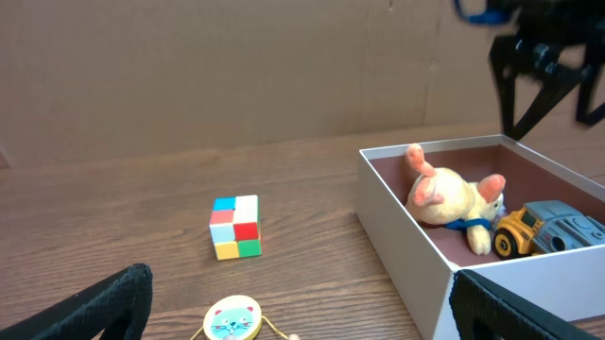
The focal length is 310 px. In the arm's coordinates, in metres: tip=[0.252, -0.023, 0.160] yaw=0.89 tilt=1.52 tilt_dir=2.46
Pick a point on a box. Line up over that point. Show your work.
Box: at (558, 280)
Where the gripper would land: below the image
Gap right in the image ~ 0.185 m
Gap up in the image ~ 0.091 m
Image right, in the arm's axes = (cos(yaw), sin(yaw)) = (cos(0.89), sin(0.89)) = (0.629, 0.777)
Image up, in the arm's axes = (-sin(yaw), cos(yaw)) = (-0.777, 0.629)
Move = gap right * image right + gap up * image up = 0.185 * (0.629, 0.777) + 0.091 * (-0.777, 0.629) = (0.046, 0.201) m
New position = tip + move = (0.252, -0.023) + (0.046, 0.201) = (0.298, 0.178) m
Distance to move = sqrt(0.046**2 + 0.201**2) = 0.206 m
Lined up before the move (within 0.02 m)? 0.206 >= 0.02, so no
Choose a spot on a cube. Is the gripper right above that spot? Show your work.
Cube: at (233, 216)
Where the gripper would land: below the image
Gap right in the image ~ -0.076 m
Gap up in the image ~ 0.194 m
Image right, in the arm's axes = (cos(yaw), sin(yaw)) = (cos(0.89), sin(0.89)) = (0.629, 0.777)
Image up, in the arm's axes = (-sin(yaw), cos(yaw)) = (-0.777, 0.629)
Move = gap right * image right + gap up * image up = -0.076 * (0.629, 0.777) + 0.194 * (-0.777, 0.629) = (-0.199, 0.063) m
New position = tip + move = (0.252, -0.023) + (-0.199, 0.063) = (0.053, 0.040) m
Distance to move = sqrt((-0.199)**2 + 0.063**2) = 0.209 m
Lined up (within 0.02 m)? 0.209 >= 0.02, so no
